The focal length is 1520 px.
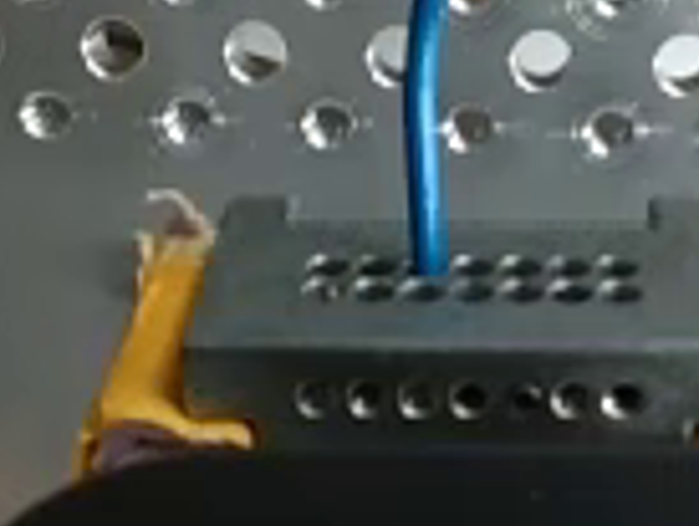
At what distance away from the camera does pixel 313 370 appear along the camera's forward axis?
0.388 ft

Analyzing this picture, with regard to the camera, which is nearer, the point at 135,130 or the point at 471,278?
the point at 471,278

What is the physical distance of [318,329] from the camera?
4.68 inches

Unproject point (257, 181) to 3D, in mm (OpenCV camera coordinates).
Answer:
(-13, -12, 221)

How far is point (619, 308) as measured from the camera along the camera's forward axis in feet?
0.391

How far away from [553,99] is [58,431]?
0.091 meters

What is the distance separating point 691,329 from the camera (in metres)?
0.116

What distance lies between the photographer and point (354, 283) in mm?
124

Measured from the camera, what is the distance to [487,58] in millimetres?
211

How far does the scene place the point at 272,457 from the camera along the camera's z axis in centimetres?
8.9

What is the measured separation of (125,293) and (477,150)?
57 millimetres

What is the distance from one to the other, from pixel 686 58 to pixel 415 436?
0.106 m

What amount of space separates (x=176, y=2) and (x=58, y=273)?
4.5 centimetres

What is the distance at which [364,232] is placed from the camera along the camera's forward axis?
13.2cm

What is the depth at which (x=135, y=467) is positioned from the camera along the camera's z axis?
3.48 inches

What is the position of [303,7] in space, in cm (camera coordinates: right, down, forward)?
(-0.6, -3.5, 21.1)

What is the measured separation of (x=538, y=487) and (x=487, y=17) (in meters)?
0.133

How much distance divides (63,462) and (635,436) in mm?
139

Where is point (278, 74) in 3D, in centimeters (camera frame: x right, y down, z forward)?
(-1.0, -2.7, 21.5)
